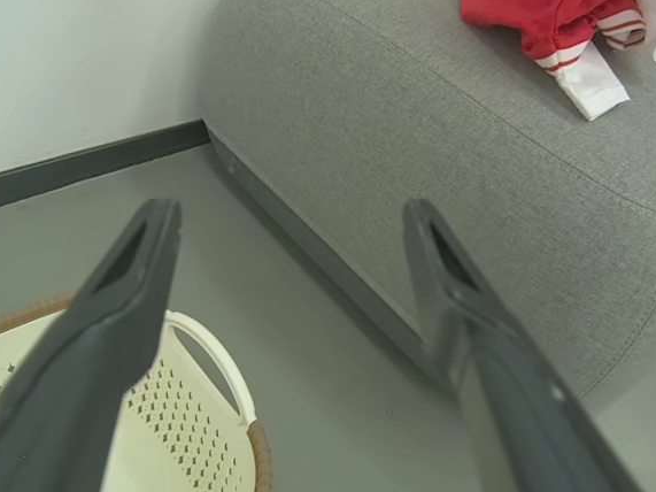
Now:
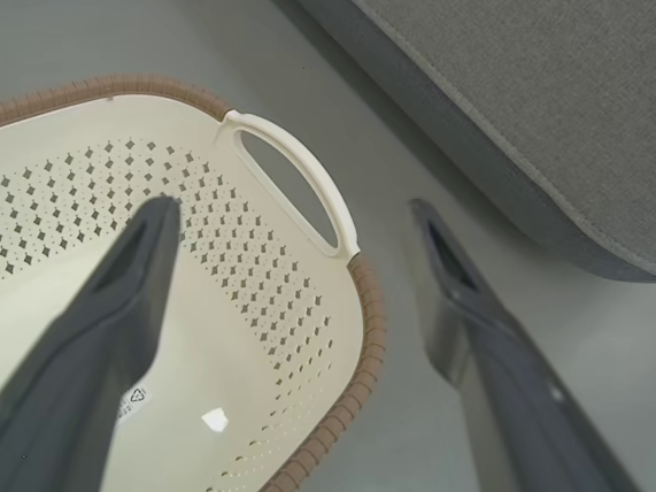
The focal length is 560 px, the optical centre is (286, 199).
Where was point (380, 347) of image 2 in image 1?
out of view
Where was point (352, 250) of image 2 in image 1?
[250, 419]
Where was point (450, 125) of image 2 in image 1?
[364, 297]
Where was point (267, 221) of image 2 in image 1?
[195, 396]
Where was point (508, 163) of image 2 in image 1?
[408, 329]
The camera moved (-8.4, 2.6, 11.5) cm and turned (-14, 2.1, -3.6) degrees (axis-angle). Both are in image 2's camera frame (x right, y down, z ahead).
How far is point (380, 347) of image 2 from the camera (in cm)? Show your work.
Same point in image 1: out of view, so can't triangulate
Depth by eye ≈ 27.7 cm
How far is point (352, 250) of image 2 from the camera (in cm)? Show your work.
Same point in image 1: (250, 419)
Lens distortion: small
Without the rotation = (250, 419) rotated by (14, -2.1, 3.6) degrees = (223, 270)
Shift in x = 223 − 352 = -129 px
Pixels from centre = 223 − 286 = -63 px
Depth = (focal length × move right − pixels from centre × move ahead) / shift = (560 × (-8.4) − (-63) × 11.5) / (-129) = (-4704 − (-724.5)) / (-129) = -3979.5 / (-129) = 30.8 cm
